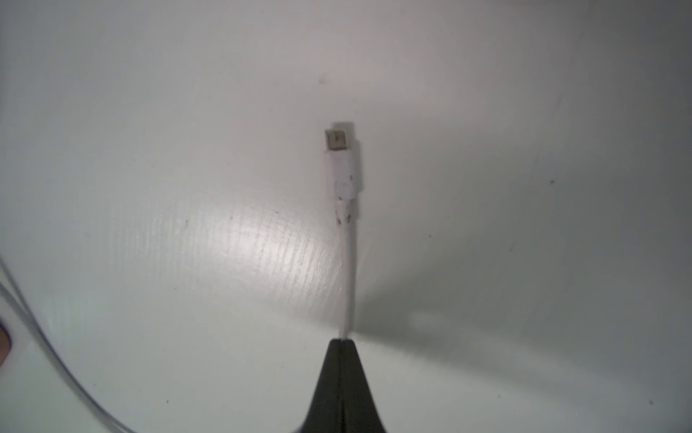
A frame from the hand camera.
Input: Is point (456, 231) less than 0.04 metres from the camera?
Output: Nope
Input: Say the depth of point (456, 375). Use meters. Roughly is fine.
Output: 0.10
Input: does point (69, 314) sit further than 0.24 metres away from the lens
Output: Nope
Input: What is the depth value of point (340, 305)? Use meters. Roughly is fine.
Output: 0.10
